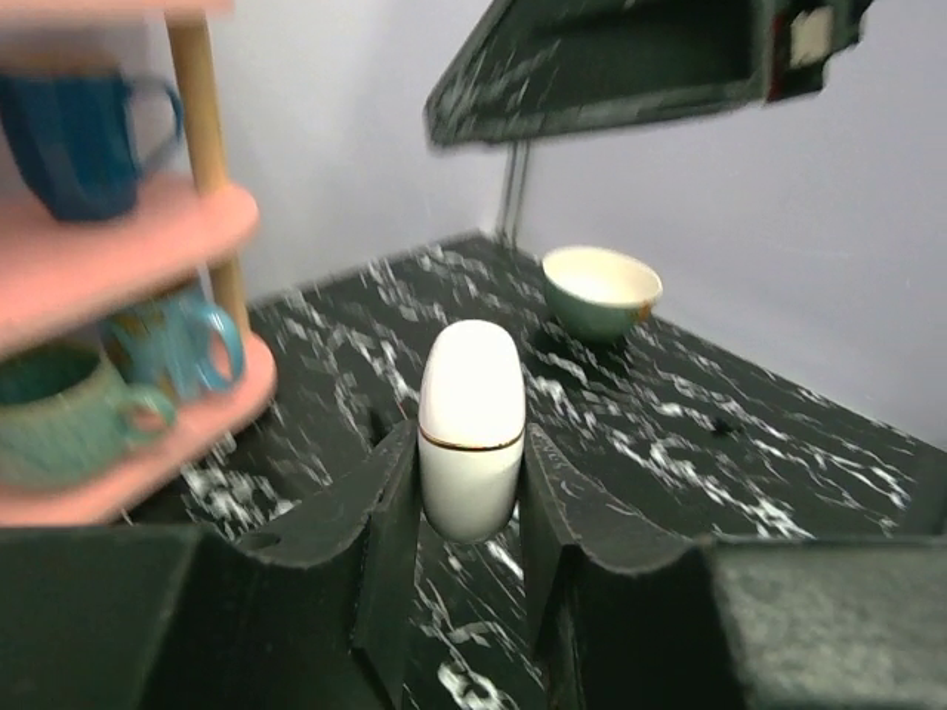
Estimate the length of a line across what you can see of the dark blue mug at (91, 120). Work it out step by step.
True span ≈ 10.8 cm
Edges: (91, 65), (91, 221)
Apparent span = 221 - 65 = 156 px
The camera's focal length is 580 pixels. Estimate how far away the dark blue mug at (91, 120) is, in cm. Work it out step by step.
Distance from the camera = focal length * true span / apparent span = 580 * 10.8 / 156 = 40.2 cm
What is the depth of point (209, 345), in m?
0.51
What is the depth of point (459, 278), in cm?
84.9
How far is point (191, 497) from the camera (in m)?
0.48
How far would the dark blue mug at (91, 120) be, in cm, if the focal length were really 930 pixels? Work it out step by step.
Distance from the camera = focal length * true span / apparent span = 930 * 10.8 / 156 = 64.4 cm
